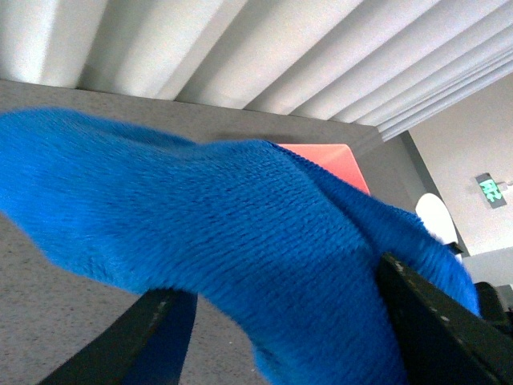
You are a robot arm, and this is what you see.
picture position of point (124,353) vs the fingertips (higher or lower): lower
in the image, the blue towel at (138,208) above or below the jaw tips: above
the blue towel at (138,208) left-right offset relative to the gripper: 0.040 m left
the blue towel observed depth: 0.085 m
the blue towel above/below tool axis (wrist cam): 0.024 m up
